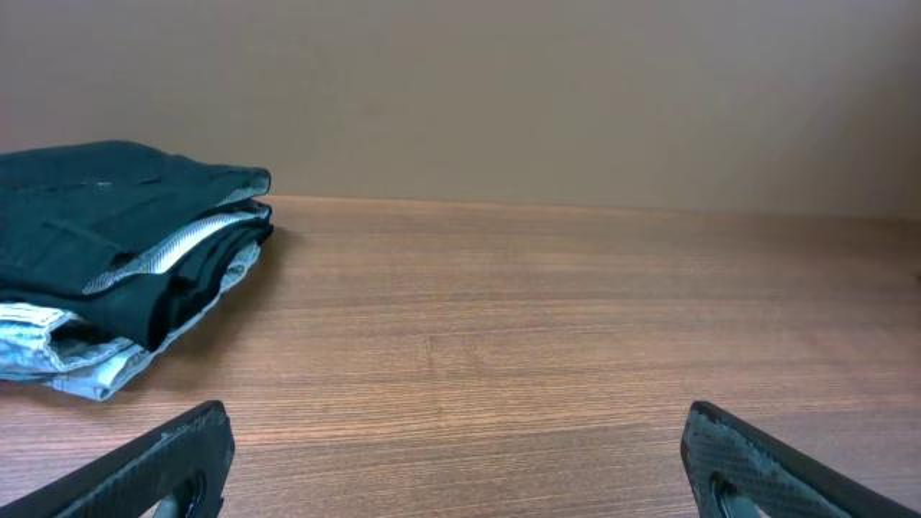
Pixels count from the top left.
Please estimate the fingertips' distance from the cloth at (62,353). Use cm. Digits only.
28.9
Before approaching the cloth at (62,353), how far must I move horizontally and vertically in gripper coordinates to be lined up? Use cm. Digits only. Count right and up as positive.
[-23.2, -9.5]
